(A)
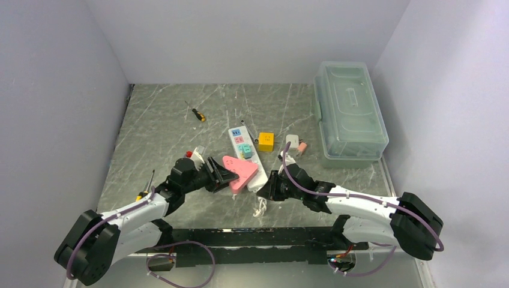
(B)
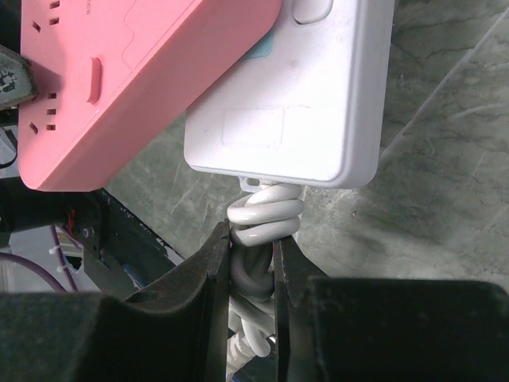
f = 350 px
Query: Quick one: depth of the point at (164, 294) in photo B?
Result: ~7.6 cm
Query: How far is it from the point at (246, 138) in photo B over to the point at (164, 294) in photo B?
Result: ~6.7 cm
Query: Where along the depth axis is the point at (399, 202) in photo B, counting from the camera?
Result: ~16.4 cm
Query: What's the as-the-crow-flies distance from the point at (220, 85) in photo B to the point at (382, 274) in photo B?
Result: ~12.3 cm
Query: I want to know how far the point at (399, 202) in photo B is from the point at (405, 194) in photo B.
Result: ~0.5 cm
